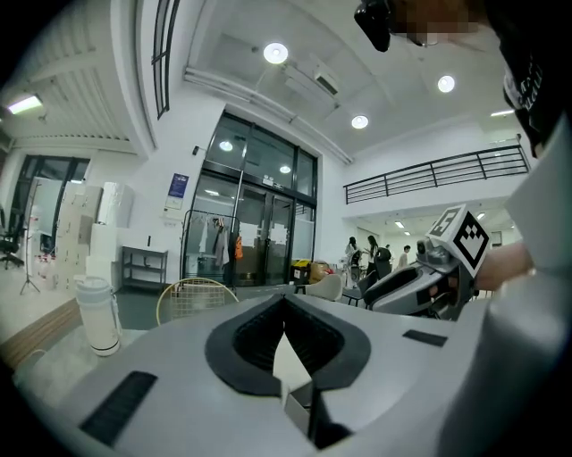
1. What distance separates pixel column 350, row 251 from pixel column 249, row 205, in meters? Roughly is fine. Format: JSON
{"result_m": 3.02}
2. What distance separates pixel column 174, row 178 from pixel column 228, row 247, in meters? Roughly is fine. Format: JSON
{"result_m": 1.75}
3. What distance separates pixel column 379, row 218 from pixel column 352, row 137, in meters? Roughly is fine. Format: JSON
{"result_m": 3.28}
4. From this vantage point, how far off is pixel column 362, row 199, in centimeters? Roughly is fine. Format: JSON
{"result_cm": 429}
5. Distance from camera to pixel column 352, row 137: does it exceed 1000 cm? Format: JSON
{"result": false}
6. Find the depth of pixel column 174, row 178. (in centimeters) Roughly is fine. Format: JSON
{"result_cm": 201}
